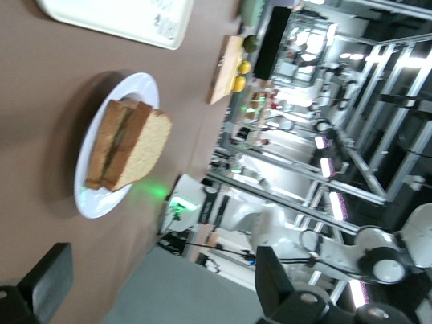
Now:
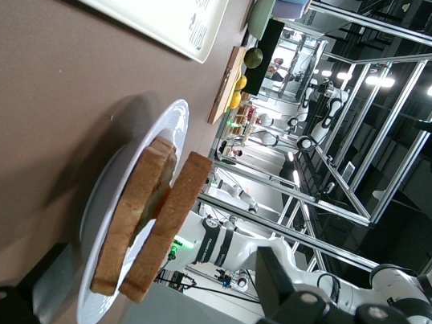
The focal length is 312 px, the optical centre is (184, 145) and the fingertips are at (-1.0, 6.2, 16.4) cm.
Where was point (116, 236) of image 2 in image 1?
[97, 152]
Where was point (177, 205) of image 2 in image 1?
[132, 132]
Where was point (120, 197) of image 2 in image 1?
[97, 129]
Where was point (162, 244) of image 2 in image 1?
[124, 156]
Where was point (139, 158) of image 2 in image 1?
[107, 105]
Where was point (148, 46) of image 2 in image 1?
[120, 41]
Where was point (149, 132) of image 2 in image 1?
[113, 89]
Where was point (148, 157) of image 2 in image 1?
[112, 104]
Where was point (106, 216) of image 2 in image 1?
[87, 135]
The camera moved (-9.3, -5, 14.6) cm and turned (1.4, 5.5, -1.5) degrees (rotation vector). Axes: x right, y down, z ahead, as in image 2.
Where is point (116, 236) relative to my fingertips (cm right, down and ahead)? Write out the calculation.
In image 1: (97, 152)
Lens distortion: small
With the camera's turn undone = (97, 152) rotated by (-1.4, -5.5, 1.5) degrees = (63, 157)
Shift in y = 157 - 236 = -79 px
Pixels from centre = 157 - 145 = 12 px
Depth = (focal length · move down - pixels from centre · move ahead) / shift = (312 · (-5) - 12 · 14.6) / (-79) = (-1560 - 175.2) / (-79) = -1735.2 / (-79) = 22.0 cm
Right of the camera = (x - centre x) · depth / focal length = (116 - 184) · 22.0 / 312 = -4.8 cm
Down from the camera = (y - centre y) · depth / focal length = (236 - 145) · 22.0 / 312 = 6.4 cm
From the fingertips = (right, down, depth) - fingertips = (-4.8, 6.4, 22.0) - (-1.0, 6.2, 16.4) = (-3.8, 0.2, 5.6) cm
Is that point where the fingertips would close? no
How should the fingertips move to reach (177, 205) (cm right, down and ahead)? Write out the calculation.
In image 1: (132, 132)
Lens distortion: small
With the camera's turn undone = (132, 132) rotated by (-1.4, -5.5, 1.5) degrees = (101, 138)
Shift in x = 101 - 177 = -76 px
Pixels from centre = 101 - 184 = -83 px
Depth = (focal length · move right - pixels from centre · move ahead) / shift = (312 · (-9.3) - (-83) · 14.6) / (-76) = (-2901.6 - (-1211.8)) / (-76) = -1689.8 / (-76) = 22.2 cm
Right of the camera = (x - centre x) · depth / focal length = (177 - 184) · 22.2 / 312 = -0.5 cm
Down from the camera = (y - centre y) · depth / focal length = (205 - 145) · 22.2 / 312 = 4.3 cm
From the fingertips = (right, down, depth) - fingertips = (-0.5, 4.3, 22.2) - (-1.0, 6.2, 16.4) = (0.5, -1.9, 5.8) cm
Is that point where the fingertips would close? no
